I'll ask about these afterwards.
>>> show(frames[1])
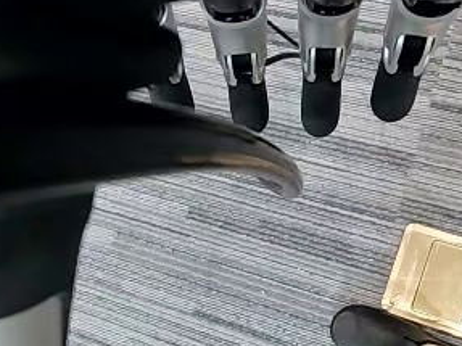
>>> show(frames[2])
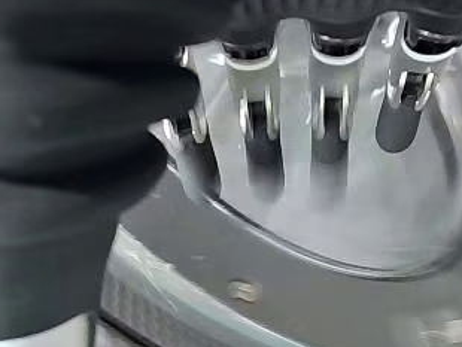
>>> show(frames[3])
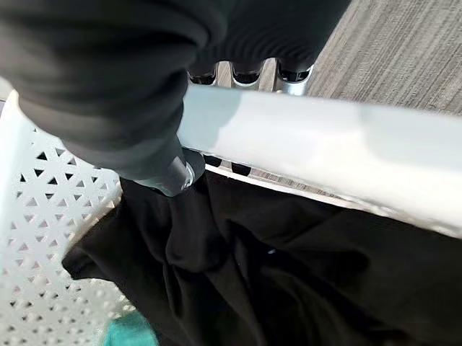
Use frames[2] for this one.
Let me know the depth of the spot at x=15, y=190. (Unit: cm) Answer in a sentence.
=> The range from the camera to the spot at x=15, y=190 is 4.7 cm.
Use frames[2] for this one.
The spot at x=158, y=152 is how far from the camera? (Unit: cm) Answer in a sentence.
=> The camera is separated from the spot at x=158, y=152 by 6.0 cm.
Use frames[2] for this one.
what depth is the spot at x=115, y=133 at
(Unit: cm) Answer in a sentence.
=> The picture puts the spot at x=115, y=133 at a depth of 5.2 cm.
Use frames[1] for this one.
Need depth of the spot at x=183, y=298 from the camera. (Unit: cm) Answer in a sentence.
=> Relative to the camera, the spot at x=183, y=298 sits at a depth of 60.7 cm.
